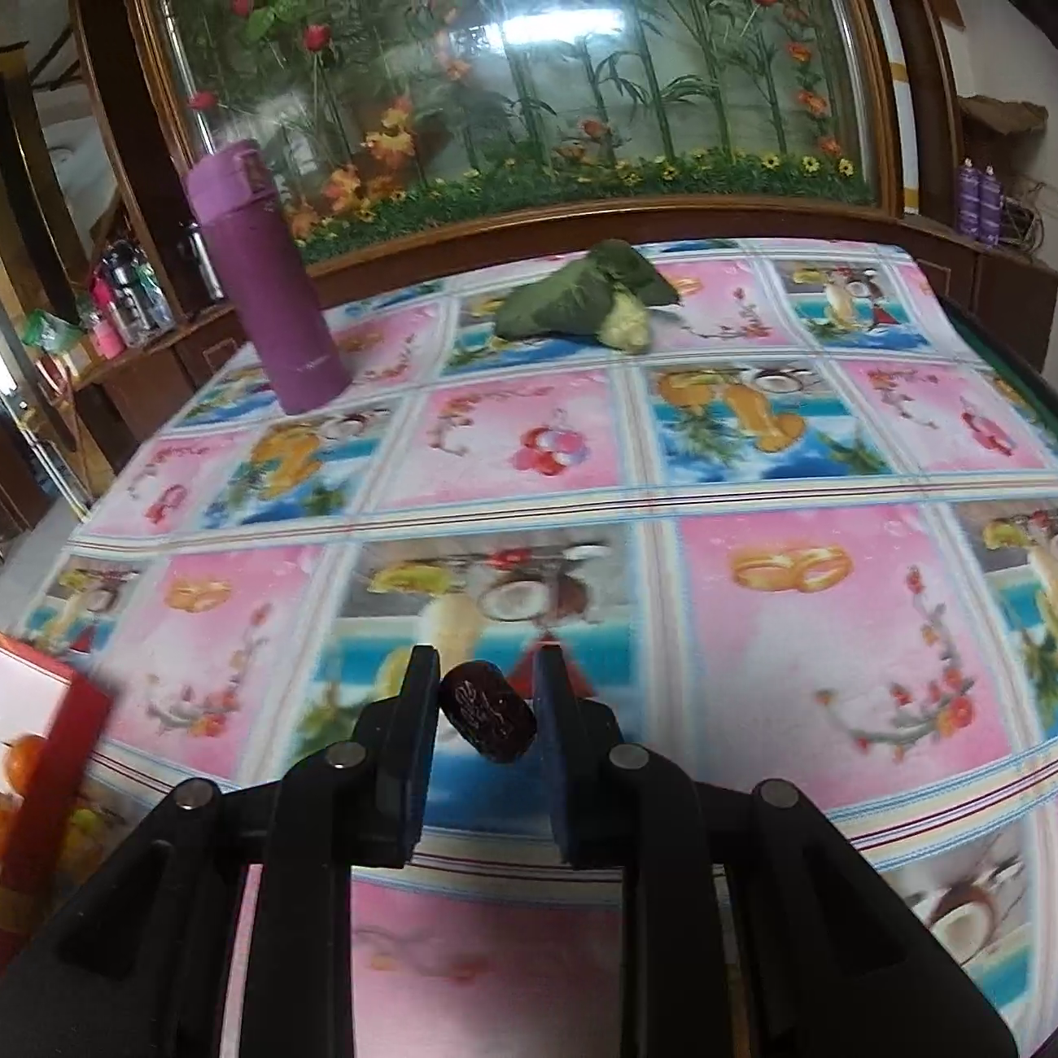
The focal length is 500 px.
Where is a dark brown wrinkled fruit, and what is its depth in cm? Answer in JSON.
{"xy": [477, 699], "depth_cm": 11.8}
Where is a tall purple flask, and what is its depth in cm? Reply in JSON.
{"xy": [260, 269], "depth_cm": 30.0}
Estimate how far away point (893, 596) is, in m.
0.146
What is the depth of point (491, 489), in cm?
24.9
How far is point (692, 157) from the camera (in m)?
0.862
